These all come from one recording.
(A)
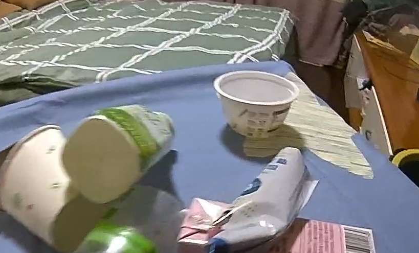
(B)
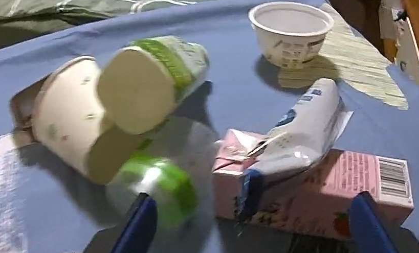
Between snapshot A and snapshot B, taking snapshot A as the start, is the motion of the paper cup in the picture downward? no
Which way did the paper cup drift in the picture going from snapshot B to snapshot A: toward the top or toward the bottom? toward the bottom
